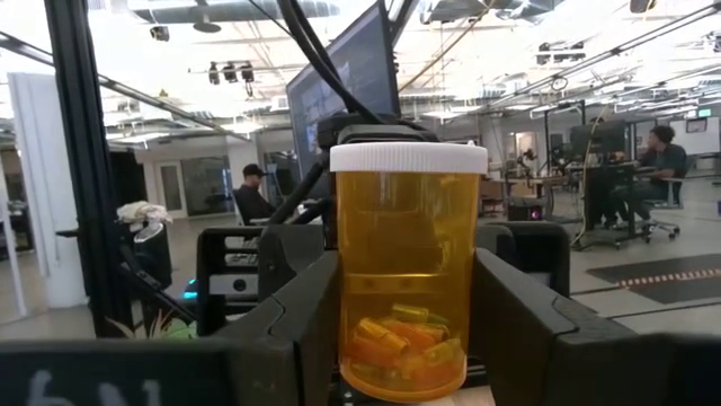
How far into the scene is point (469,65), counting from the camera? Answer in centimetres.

469.8

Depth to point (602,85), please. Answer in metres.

4.514

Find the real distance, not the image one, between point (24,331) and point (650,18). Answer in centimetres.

708.2

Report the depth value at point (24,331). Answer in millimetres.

3130

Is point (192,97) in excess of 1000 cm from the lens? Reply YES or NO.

NO

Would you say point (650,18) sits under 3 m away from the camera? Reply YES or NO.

NO

